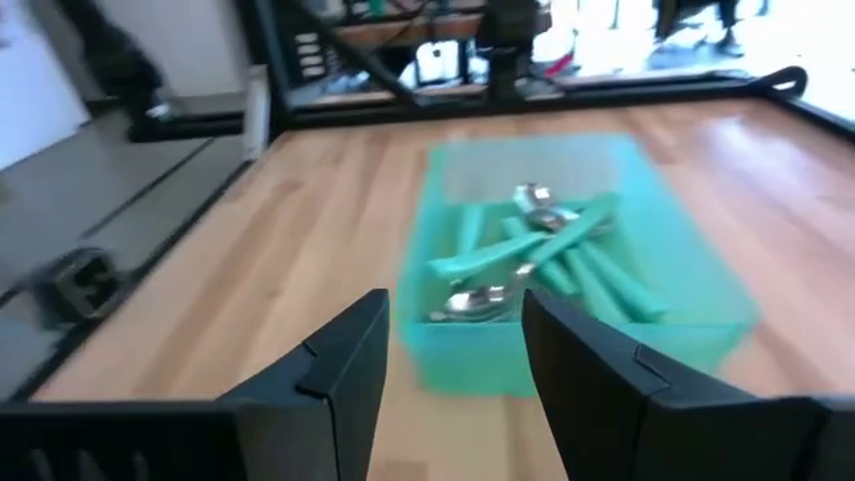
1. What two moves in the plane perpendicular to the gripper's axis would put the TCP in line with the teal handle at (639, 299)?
right 5.4 inches, down 3.5 inches
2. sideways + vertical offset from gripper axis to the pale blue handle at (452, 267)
right 0.3 inches, down 3.2 inches
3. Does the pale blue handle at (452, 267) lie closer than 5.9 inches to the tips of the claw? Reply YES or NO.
NO
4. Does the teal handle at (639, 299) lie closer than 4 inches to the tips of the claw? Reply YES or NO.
NO
